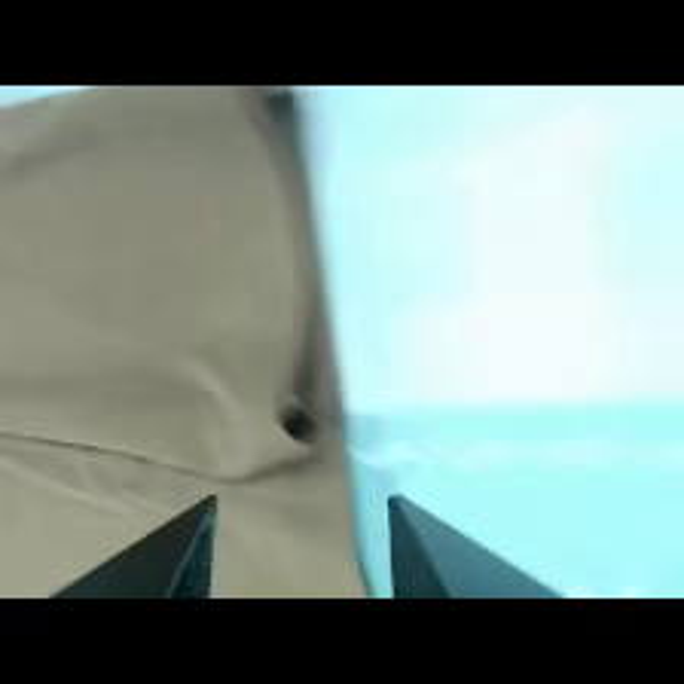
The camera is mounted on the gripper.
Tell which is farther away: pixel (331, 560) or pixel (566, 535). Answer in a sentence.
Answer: For pixel (331, 560) versus pixel (566, 535), the deeper object is pixel (331, 560).
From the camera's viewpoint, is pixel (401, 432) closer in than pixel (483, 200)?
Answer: no
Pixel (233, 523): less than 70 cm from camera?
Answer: yes
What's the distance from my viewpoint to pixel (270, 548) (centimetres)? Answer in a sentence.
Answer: Along the camera's viewing axis, pixel (270, 548) is 34.0 cm out.
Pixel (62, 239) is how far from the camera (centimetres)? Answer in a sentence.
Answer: Pixel (62, 239) has a depth from the camera of 32.4 cm.
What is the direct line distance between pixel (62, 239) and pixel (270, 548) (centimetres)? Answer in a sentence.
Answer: Pixel (270, 548) lies at a distance from pixel (62, 239) of about 17.6 cm.
